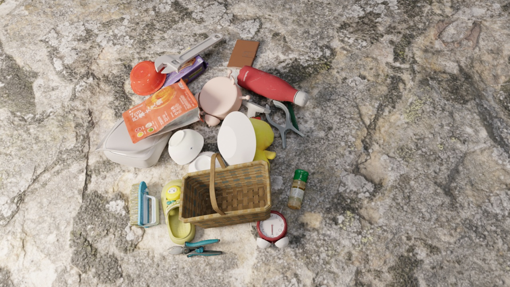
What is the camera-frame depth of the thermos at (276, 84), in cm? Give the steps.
Edges: (238, 73), (307, 101)
True span across the line of sight: about 23.5 cm
Span in the image = sqrt((307 - 238)^2 + (101 - 73)^2) = 74 px
Focal length: about 370 px
Depth = focal length * true span / span in the image = 370 * 23.5 / 74 = 117.5 cm
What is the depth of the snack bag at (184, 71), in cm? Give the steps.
Edges: (162, 87), (205, 61)
True span across the line of sight: about 16.9 cm
Span in the image = sqrt((205 - 162)^2 + (87 - 61)^2) = 50 px
Depth = focal length * true span / span in the image = 370 * 16.9 / 50 = 125.1 cm
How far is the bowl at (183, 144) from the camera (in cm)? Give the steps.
Edges: (186, 128), (186, 164)
True span across the line of sight: about 10.6 cm
Span in the image = 164 - 128 = 36 px
Depth = focal length * true span / span in the image = 370 * 10.6 / 36 = 108.9 cm
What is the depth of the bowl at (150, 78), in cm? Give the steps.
Edges: (129, 78), (166, 78)
True span across the line of sight: about 11.9 cm
Span in the image = 166 - 129 = 37 px
Depth = focal length * true span / span in the image = 370 * 11.9 / 37 = 119.0 cm
